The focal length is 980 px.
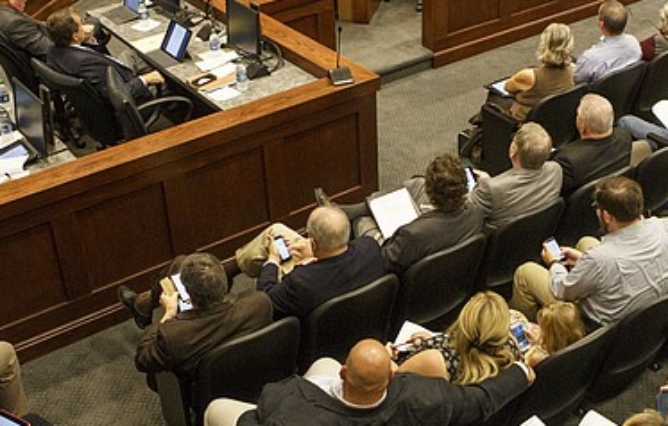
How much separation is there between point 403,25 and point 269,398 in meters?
5.19

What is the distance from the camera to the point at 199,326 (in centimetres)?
379

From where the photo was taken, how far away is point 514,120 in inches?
222

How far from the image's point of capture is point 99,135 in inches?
225

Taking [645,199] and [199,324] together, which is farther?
[645,199]

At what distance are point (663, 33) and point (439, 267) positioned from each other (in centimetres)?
274

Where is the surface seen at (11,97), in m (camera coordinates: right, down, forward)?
(-1.77, -0.65, 5.69)

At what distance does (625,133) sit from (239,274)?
2126 millimetres

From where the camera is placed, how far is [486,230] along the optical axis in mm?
4410

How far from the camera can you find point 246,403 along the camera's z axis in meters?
3.86

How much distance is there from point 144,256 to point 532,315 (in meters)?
1.97

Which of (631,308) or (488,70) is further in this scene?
(488,70)

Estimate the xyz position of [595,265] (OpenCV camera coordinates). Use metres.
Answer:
(1.05, 0.21, 3.88)

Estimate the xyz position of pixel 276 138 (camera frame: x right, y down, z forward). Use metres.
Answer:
(-0.29, -0.39, 5.18)

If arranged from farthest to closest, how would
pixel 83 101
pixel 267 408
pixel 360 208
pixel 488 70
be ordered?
1. pixel 488 70
2. pixel 83 101
3. pixel 360 208
4. pixel 267 408

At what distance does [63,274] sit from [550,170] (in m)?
2.34

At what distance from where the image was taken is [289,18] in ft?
22.0

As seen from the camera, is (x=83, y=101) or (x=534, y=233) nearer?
(x=534, y=233)

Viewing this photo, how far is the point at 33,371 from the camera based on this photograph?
191 inches

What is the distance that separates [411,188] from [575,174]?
0.82 metres

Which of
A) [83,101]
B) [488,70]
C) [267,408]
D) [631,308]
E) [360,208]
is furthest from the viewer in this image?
[488,70]

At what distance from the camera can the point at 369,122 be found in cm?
551

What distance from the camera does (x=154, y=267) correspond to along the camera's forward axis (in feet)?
16.8
